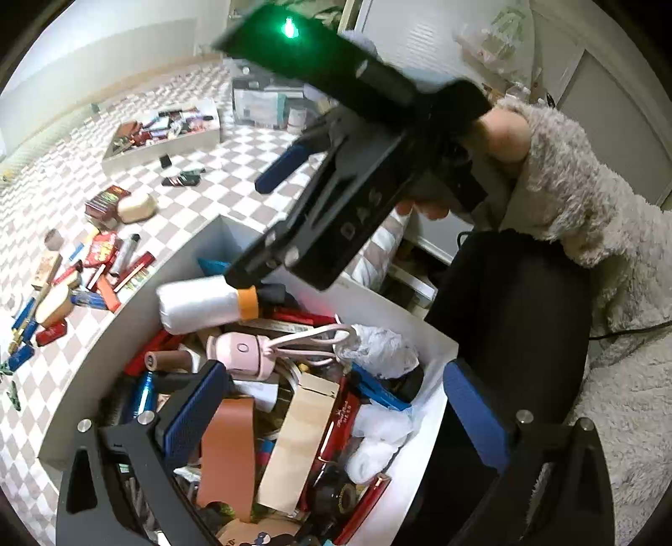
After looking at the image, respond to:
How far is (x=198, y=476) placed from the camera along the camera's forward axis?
0.498 feet

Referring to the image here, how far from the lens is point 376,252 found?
0.393m

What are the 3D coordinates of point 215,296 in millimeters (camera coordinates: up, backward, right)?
(-6, -189, -94)

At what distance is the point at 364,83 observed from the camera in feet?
0.254

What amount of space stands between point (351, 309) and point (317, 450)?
0.133 metres

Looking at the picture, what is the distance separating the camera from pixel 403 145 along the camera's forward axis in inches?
3.35

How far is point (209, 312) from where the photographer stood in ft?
0.614

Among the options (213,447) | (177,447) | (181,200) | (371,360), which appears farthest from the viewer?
(181,200)

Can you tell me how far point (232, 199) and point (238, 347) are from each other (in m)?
0.306

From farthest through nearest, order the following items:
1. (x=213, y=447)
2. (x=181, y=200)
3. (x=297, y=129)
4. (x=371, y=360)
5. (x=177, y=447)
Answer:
(x=297, y=129) → (x=181, y=200) → (x=371, y=360) → (x=213, y=447) → (x=177, y=447)

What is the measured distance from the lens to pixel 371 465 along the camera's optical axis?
174 millimetres

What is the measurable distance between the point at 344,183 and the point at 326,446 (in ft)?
0.624

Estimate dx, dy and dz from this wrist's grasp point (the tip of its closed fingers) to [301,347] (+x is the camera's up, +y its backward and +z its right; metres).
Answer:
(-0.020, -0.099, -0.030)

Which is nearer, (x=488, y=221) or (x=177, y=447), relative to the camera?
(x=177, y=447)

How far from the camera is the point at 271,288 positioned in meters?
0.249

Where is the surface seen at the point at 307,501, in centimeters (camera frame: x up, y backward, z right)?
(-17.6, -15.8, -2.2)

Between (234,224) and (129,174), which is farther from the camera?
(129,174)

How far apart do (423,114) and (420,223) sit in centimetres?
48.7

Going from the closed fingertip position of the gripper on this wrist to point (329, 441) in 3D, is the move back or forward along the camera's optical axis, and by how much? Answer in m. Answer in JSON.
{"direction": "forward", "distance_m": 0.053}

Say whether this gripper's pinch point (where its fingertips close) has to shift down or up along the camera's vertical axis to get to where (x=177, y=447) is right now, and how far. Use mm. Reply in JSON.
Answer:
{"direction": "down", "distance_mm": 19}

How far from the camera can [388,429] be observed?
18.5cm

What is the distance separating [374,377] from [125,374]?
238 millimetres

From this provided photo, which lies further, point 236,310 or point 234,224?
point 234,224

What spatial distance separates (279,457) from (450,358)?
169 mm

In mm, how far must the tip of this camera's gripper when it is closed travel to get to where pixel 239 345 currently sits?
102

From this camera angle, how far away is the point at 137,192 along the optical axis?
379 mm

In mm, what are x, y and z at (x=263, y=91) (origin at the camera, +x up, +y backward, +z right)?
(499, -496, -180)
